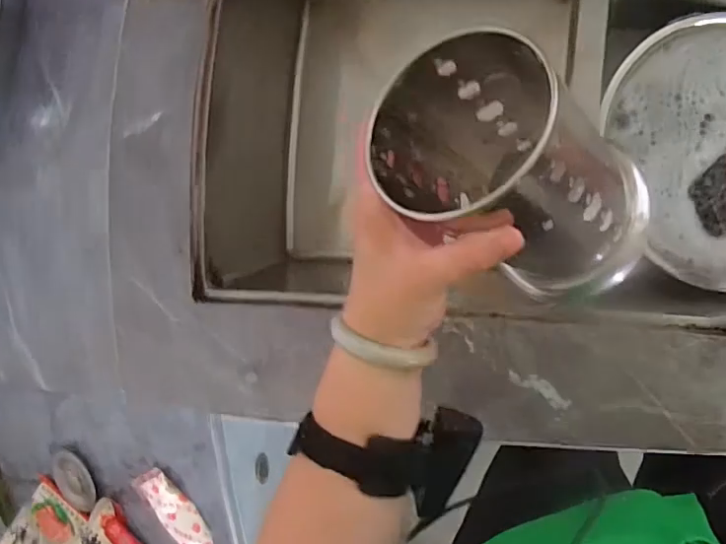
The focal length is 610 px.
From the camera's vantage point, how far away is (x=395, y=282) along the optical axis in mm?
312

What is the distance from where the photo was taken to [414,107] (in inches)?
12.82

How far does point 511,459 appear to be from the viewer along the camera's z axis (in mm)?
649

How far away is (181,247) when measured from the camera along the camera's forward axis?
0.619 m

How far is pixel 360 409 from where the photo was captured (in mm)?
339

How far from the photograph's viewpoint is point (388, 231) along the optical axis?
12.24 inches

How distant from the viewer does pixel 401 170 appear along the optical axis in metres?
0.325
